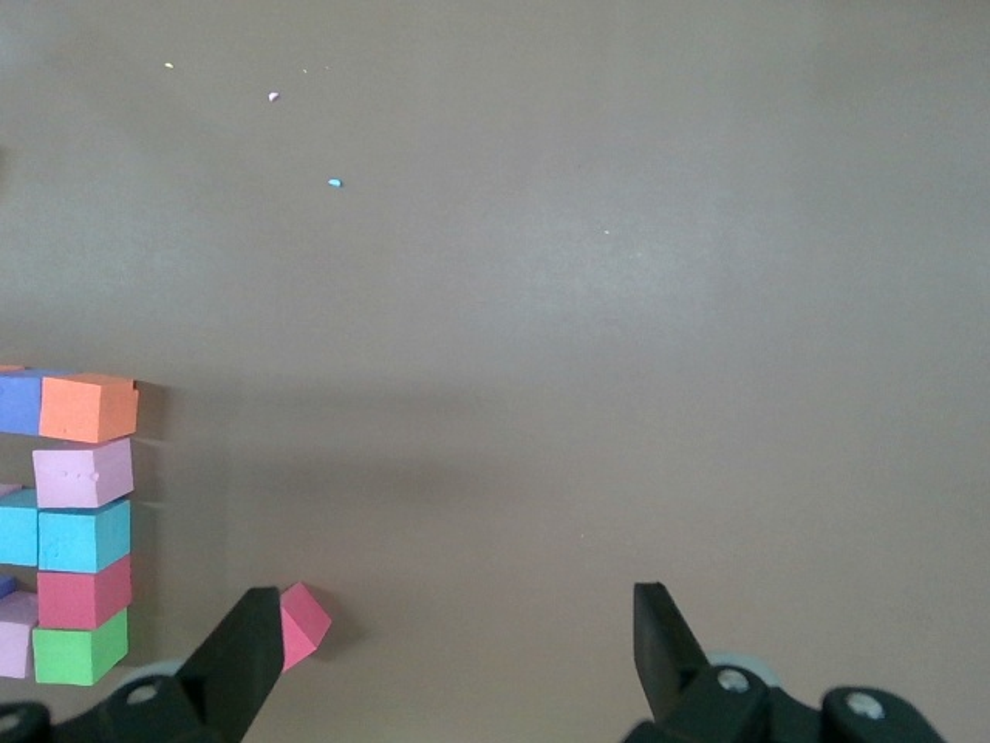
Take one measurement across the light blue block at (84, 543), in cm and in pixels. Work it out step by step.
True span ≈ 6.4 cm
Edge pixels: (84, 510), (84, 571)
Span in pixels = 571 - 510 = 61 px
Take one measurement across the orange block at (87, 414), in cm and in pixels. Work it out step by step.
True span ≈ 7.1 cm
Edge pixels: (86, 441), (91, 373)
Span in pixels = sqrt((91 - 86)^2 + (441 - 373)^2) = 68 px
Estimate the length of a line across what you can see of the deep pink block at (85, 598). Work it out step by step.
True span ≈ 5.9 cm
Edge pixels: (81, 573), (91, 628)
Span in pixels = sqrt((91 - 81)^2 + (628 - 573)^2) = 56 px
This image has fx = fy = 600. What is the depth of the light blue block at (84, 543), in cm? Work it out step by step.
Depth = focal length * true span / span in pixels = 600 * 6.4 / 61 = 63.0 cm
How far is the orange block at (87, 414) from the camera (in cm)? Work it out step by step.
Depth = focal length * true span / span in pixels = 600 * 7.1 / 68 = 62.6 cm
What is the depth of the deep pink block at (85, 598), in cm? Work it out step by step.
Depth = focal length * true span / span in pixels = 600 * 5.9 / 56 = 63.2 cm
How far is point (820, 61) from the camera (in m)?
0.598
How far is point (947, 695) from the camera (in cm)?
66.5
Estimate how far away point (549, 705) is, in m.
0.677
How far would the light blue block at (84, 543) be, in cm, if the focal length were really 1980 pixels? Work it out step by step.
Depth = focal length * true span / span in pixels = 1980 * 6.4 / 61 = 207.7 cm
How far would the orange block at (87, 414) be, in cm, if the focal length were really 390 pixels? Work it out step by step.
Depth = focal length * true span / span in pixels = 390 * 7.1 / 68 = 40.7 cm
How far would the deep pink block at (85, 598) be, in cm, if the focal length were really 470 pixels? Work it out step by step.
Depth = focal length * true span / span in pixels = 470 * 5.9 / 56 = 49.5 cm
